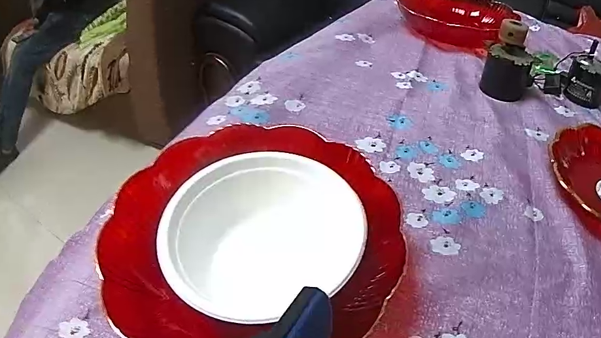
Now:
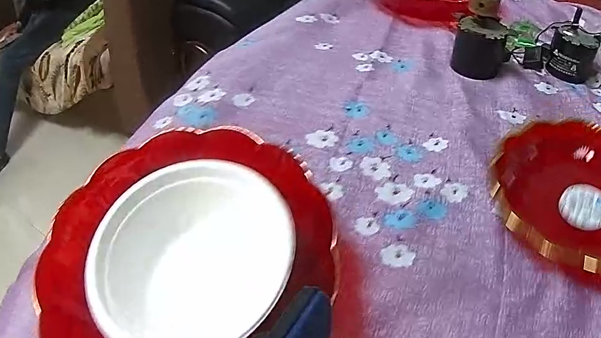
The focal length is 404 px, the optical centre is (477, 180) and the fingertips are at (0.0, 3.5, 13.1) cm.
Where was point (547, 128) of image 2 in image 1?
[589, 132]
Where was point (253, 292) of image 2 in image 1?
[329, 265]
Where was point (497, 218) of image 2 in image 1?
[528, 219]
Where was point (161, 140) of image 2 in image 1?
[228, 132]
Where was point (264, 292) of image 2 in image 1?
[342, 265]
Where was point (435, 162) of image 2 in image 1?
[473, 170]
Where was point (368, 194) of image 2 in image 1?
[416, 194]
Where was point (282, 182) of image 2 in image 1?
[350, 174]
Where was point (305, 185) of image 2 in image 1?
[372, 179]
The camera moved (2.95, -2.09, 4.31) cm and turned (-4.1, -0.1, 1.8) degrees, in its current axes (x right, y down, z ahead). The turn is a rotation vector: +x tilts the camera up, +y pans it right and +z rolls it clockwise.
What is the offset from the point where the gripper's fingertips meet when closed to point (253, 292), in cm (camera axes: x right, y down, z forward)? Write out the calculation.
Match in image 1: (329, 265)
Lens distortion: too large to triangulate
Estimated depth ≈ 17.5 cm
Right of the camera ≈ -11.3 cm
Down from the camera ≈ 5.7 cm
From the fingertips = (right, down, depth) - fingertips = (-11.3, 5.7, 17.5) - (0.0, 3.5, 13.1) = (-11.3, 2.2, 4.4) cm
Between the fingers? no
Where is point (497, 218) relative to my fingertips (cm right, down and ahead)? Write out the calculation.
Match in image 1: (528, 219)
Lens distortion: small
With the camera's turn undone = (528, 219) rotated by (4.1, 0.1, -1.8) degrees = (529, 188)
Disparity in x = 529 - 497 = 32 px
Pixels from centre = 529 - 477 = 52 px
Depth = (focal length * move right - pixels from centre * move ahead) / disparity = (404 * 2.95 - 52 * 4.31) / 32 = (1191.8 - 224.12) / 32 = 967.68 / 32 = 30.2 cm
Right of the camera = (x - centre x) * depth / focal length = (497 - 477) * 30.2 / 404 = 1.5 cm
Down from the camera = (y - centre y) * depth / focal length = (218 - 180) * 30.2 / 404 = 2.8 cm
From the fingertips = (right, down, depth) - fingertips = (1.5, 2.8, 30.2) - (0.0, 3.5, 13.1) = (1.5, -0.7, 17.1) cm
Between the fingers? no
